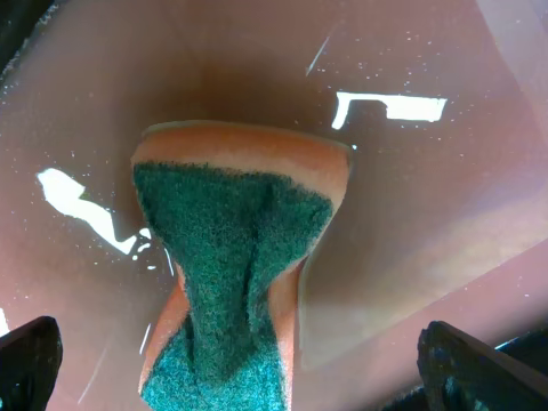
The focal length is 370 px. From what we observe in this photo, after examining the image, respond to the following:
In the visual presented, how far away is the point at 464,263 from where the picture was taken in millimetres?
124

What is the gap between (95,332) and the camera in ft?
0.432

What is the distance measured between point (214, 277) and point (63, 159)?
0.188 feet

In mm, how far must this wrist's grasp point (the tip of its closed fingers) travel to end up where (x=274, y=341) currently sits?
11

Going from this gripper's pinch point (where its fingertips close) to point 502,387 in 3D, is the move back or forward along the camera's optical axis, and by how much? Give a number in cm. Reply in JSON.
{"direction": "back", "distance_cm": 2.5}

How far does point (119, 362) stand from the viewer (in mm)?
139

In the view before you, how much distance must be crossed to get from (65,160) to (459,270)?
12.7cm

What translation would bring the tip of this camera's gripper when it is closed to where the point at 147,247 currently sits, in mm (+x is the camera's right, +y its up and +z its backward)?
(-31, 21, -22)

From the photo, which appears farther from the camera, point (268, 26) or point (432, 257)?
point (432, 257)

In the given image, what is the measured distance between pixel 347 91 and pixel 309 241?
41 mm

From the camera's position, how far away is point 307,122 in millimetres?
102

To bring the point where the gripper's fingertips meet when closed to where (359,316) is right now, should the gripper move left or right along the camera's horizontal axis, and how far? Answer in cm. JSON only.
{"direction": "right", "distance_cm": 3.9}

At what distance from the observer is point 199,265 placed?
8.8 centimetres

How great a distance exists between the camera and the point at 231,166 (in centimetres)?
8.1

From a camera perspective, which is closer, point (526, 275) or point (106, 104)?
point (106, 104)

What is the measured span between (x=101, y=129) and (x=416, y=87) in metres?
0.085

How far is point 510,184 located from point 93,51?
12.1cm

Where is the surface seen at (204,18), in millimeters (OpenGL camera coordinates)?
(-17, 45, -88)

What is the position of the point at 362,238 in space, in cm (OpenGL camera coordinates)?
(2.7, -1.0, -11.9)

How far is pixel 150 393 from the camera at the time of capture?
106 mm

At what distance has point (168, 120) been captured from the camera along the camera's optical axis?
0.099 meters

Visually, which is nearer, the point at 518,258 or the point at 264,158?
the point at 264,158

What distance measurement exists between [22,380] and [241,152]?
0.069m

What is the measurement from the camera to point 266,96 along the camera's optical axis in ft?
0.321

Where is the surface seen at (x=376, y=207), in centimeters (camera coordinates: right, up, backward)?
(3.0, -0.1, -11.4)
